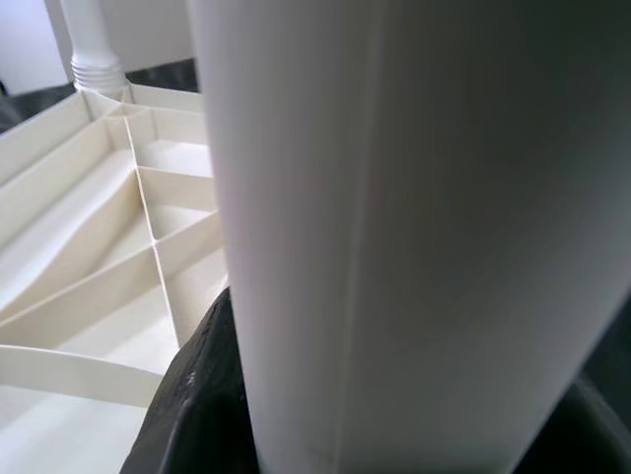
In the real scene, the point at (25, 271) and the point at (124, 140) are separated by 16.9 cm, point to point.
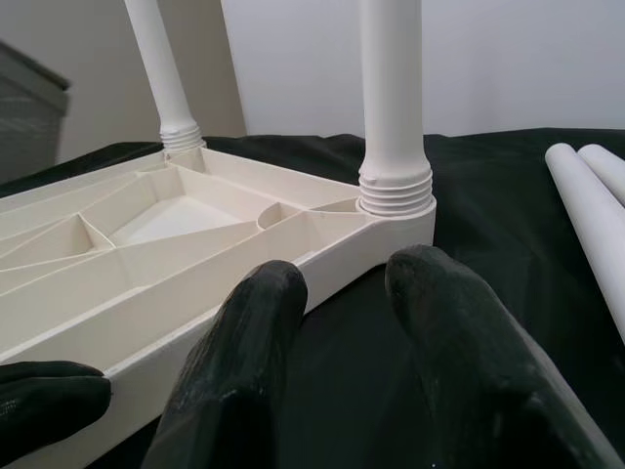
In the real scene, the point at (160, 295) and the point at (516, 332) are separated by 15.2 cm, point to point.
